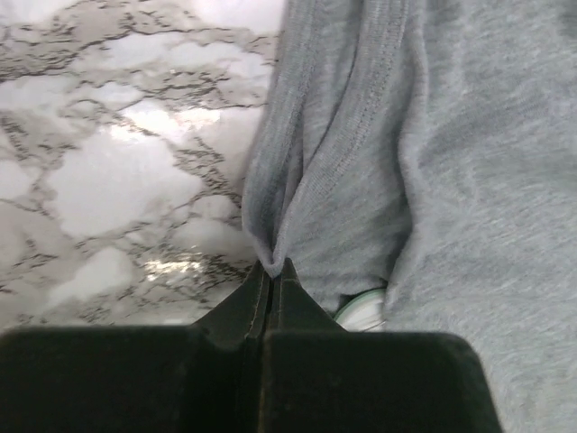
1. Tell me the distance between the camera and the brooch near (366, 308). Answer in m.
0.16 meters
2. Could you estimate how far point (360, 32) is from the camera (m)?
0.13 meters
3. Find the distance between the grey knit near (273, 268) and the camera. Answer in m.
0.13 meters
4. What's the depth to point (556, 69) (m)?
0.14 meters
5. what is distance between the grey knit near (273, 268) and the brooch near (366, 308)
Answer in m.
0.06 meters
